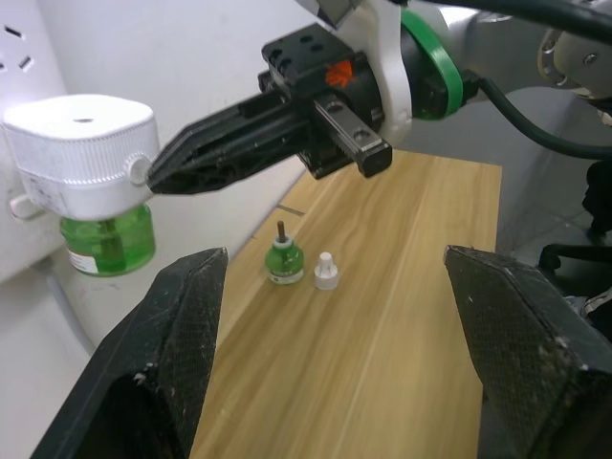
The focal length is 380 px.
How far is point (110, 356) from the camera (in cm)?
5.9
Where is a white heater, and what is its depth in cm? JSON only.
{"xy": [81, 153], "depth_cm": 15.2}
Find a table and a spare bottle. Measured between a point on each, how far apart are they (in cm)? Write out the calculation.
Table: pixel (403, 316), depth ≈ 38.7 cm
Spare bottle: pixel (284, 260), depth ≈ 43.1 cm
Difference across the image ≈ 13.4 cm
Depth difference = 43.1 − 38.7 = 4.4 cm
Total distance = √(difference across the image² + depth difference²) = √(13.4² + 4.4²) = 14.1 cm
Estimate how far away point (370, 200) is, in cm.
54.8
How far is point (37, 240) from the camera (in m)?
0.204
